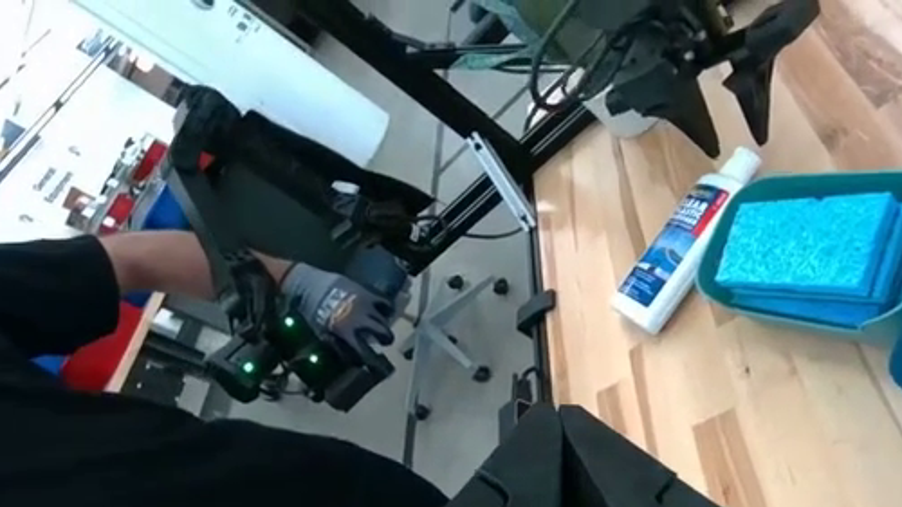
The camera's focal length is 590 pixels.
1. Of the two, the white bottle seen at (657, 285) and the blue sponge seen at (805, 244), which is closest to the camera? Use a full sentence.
Of the blue sponge seen at (805, 244) and the white bottle seen at (657, 285), the one nearer the lens is the blue sponge.
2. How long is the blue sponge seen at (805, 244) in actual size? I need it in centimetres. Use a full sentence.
The longest measurement of the blue sponge seen at (805, 244) is around 10.2 centimeters.
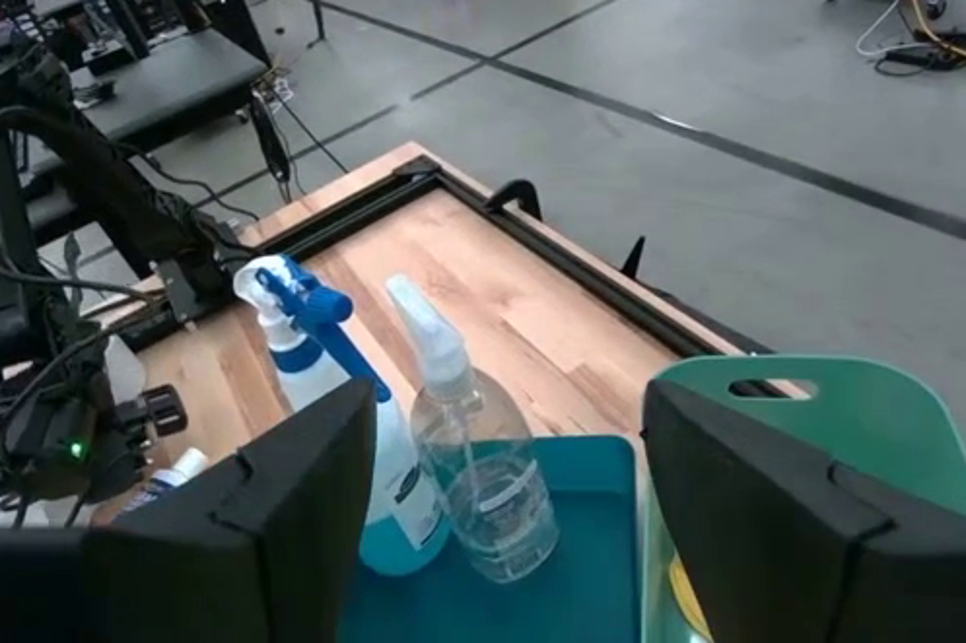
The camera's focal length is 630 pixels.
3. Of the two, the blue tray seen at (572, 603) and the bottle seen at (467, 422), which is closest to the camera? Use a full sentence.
Of the bottle seen at (467, 422) and the blue tray seen at (572, 603), the one nearer the lens is the bottle.
